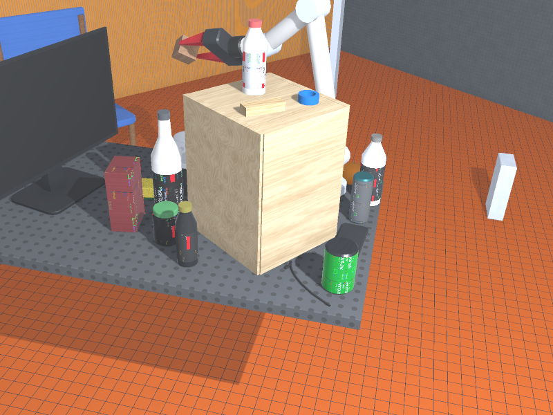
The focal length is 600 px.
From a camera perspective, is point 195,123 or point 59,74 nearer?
point 195,123

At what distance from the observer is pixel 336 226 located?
1.525 m

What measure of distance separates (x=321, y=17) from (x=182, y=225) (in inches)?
25.14

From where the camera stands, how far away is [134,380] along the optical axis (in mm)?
1954

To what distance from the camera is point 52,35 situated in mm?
2641

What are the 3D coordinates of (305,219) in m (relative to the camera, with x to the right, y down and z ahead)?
(0.068, 0.029, 1.423)

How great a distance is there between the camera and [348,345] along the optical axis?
83.67 inches

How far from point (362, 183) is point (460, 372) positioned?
2.938 ft

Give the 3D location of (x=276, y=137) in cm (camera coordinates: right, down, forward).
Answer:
(-0.1, -14.3, 123.8)

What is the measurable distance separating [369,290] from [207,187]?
1.161 meters

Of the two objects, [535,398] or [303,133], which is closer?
[303,133]

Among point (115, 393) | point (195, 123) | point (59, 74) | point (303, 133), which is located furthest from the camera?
point (115, 393)

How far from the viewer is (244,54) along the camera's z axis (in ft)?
4.441

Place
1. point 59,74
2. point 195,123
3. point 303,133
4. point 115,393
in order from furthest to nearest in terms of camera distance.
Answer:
point 115,393, point 59,74, point 195,123, point 303,133

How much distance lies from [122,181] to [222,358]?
0.855m

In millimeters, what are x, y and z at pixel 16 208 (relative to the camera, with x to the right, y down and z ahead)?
(-694, 3, 1601)

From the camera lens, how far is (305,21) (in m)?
1.520

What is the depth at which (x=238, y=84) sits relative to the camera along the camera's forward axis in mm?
1455

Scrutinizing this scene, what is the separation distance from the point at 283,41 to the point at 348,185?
1.495ft

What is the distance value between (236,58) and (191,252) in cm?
65.1

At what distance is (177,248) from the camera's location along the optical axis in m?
1.391

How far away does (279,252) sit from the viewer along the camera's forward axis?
1.409 metres

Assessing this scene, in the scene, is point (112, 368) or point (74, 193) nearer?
point (74, 193)
